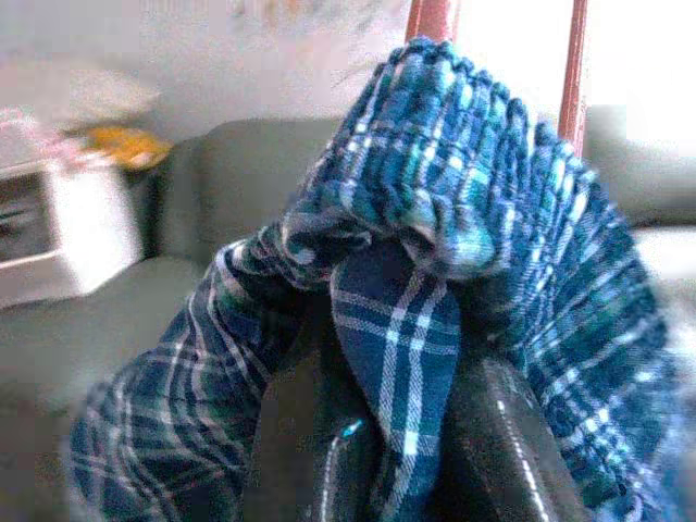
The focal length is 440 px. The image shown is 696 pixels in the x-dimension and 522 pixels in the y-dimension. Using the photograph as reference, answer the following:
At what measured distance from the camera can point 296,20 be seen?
1088mm

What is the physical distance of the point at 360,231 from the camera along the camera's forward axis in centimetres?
6.5

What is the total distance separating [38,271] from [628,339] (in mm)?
1011

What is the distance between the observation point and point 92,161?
98.1 cm

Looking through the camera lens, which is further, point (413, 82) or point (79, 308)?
point (79, 308)

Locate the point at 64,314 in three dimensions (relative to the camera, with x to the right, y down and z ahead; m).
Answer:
(-0.549, 0.105, 0.849)

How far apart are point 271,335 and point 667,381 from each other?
7.7cm

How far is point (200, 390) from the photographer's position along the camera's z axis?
3.67 inches

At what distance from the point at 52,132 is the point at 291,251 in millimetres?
1108

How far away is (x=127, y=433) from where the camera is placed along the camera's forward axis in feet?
0.333

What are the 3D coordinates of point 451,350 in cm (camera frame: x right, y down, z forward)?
(1.4, 1.2, 6.1)

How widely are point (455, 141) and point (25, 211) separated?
44.17 inches

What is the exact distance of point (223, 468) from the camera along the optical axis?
0.096 m

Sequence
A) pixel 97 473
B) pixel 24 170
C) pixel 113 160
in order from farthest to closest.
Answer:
pixel 113 160 > pixel 24 170 > pixel 97 473

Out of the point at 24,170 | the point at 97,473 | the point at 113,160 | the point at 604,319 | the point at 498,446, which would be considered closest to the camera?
the point at 498,446

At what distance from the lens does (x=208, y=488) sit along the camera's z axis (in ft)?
0.321

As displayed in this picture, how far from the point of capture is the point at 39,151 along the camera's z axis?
0.837 meters

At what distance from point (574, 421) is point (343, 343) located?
5.3 centimetres

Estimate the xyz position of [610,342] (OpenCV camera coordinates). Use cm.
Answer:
(4.9, 1.6, 8.5)

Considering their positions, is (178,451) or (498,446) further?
(178,451)

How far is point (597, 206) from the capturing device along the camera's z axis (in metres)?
0.080

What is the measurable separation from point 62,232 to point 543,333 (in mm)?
963

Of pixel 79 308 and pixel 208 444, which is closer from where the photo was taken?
pixel 208 444
